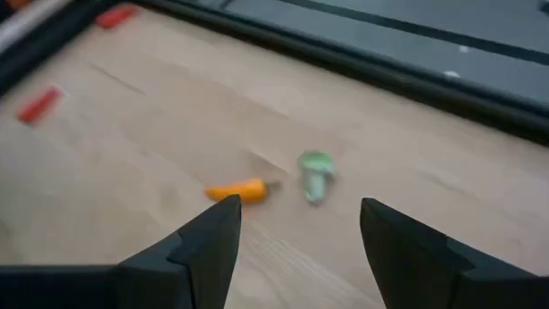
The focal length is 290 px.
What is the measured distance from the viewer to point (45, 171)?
0.982ft

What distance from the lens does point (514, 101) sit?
0.21 metres

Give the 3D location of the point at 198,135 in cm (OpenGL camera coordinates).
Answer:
(-7.3, 1.8, -28.0)

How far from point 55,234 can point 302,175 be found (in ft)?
0.74

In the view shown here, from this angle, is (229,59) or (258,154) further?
(229,59)

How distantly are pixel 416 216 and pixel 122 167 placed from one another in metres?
0.26

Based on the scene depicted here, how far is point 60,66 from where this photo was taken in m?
0.40

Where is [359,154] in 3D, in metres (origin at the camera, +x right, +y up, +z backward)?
(0.068, 0.000, -0.233)

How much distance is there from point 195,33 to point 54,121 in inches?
7.74

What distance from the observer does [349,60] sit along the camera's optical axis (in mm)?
265

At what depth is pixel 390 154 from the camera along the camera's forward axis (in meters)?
0.23

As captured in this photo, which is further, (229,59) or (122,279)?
(229,59)

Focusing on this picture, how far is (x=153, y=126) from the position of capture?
299 millimetres

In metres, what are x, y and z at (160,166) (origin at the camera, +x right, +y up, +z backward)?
(-0.106, -0.011, -0.270)

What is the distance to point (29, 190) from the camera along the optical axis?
0.953 feet

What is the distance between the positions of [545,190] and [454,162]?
0.06 m

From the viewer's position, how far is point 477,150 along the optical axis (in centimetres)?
21.3

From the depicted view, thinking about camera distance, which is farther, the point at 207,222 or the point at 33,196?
the point at 33,196

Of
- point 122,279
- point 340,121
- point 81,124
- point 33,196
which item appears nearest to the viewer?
point 122,279

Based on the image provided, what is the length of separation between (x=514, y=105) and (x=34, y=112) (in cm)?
48.2

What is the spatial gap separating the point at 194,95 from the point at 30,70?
0.27 m

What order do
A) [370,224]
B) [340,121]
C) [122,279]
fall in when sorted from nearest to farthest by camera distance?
[122,279] < [370,224] < [340,121]

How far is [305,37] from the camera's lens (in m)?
0.29
